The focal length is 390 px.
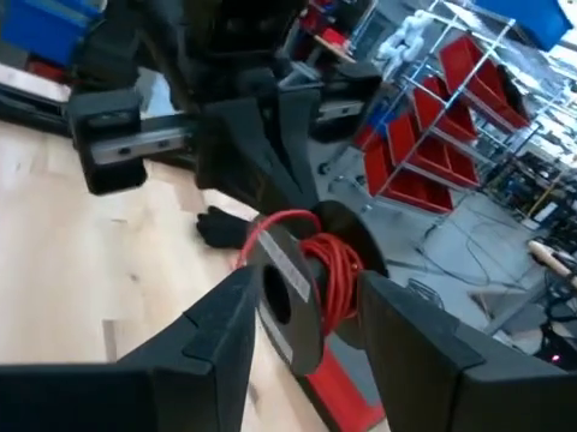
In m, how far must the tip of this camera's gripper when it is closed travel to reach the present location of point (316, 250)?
0.048

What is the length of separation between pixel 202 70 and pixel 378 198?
3136 millimetres

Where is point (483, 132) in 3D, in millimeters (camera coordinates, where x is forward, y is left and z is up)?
(3538, -1739, 746)

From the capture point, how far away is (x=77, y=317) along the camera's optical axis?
0.344 metres

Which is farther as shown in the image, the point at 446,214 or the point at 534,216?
the point at 534,216

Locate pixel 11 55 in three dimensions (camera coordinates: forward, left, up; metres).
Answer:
(1.974, 1.462, 0.846)

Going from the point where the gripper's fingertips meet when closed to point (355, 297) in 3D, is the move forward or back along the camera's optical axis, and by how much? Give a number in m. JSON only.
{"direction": "forward", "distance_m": 0.043}

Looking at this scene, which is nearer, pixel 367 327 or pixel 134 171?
pixel 367 327

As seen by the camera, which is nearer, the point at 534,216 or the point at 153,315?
the point at 153,315

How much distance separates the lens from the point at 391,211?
3896 millimetres

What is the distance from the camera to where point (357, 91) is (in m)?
0.251

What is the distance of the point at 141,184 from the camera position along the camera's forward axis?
0.219m

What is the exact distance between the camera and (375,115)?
11.099 feet

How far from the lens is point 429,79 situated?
301.1cm

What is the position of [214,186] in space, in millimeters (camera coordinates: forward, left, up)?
(224, 43, 17)

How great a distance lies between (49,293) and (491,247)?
5043 mm

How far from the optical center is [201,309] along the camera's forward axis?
77 millimetres

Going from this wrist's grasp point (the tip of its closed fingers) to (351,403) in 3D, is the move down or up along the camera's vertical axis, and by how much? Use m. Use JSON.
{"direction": "down", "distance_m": 0.171}

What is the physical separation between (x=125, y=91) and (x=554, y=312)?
265.6 cm

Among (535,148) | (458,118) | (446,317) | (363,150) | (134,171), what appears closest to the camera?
(446,317)

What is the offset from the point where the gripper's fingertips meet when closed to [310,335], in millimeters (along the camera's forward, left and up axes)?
(38, -2, -26)

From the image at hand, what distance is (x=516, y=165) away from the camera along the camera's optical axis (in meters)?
4.943

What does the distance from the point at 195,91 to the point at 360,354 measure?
346 millimetres

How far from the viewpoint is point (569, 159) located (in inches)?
181.86

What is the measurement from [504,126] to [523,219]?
7.048 feet

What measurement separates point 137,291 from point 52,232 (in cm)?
11.1

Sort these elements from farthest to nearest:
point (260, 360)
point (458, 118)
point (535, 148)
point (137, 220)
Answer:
point (535, 148) > point (458, 118) > point (137, 220) > point (260, 360)
